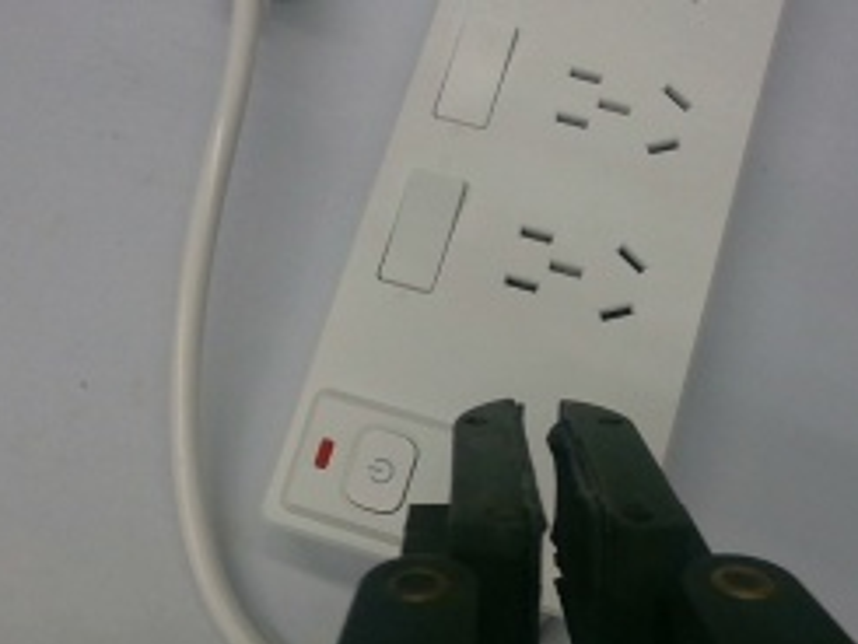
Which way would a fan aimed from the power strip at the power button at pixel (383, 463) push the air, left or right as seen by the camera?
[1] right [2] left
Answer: 2
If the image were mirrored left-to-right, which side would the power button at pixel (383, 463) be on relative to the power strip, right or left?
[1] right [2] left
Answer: 1
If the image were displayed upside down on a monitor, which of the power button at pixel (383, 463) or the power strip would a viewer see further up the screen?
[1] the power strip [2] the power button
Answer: 2
